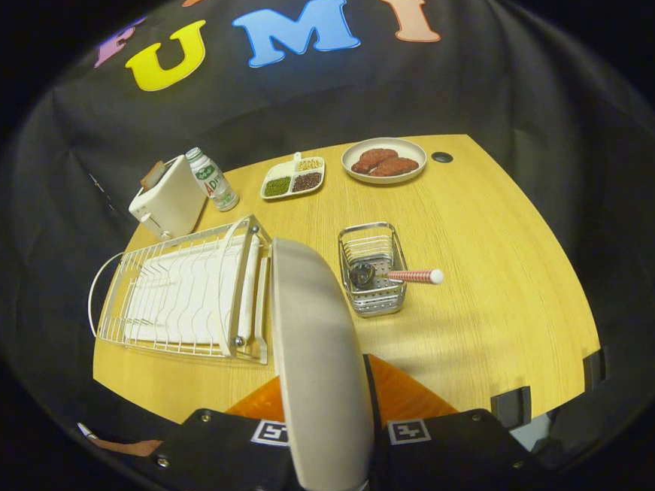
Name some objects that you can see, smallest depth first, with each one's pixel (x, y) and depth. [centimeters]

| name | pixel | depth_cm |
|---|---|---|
| metal wire basket | [373, 302] | 31.1 |
| white dish rack | [202, 294] | 40.0 |
| white toaster | [172, 207] | 44.8 |
| white green bottle | [207, 174] | 45.0 |
| brown fried food | [395, 166] | 50.9 |
| brown fried food | [371, 158] | 54.3 |
| white divided plate | [287, 168] | 58.8 |

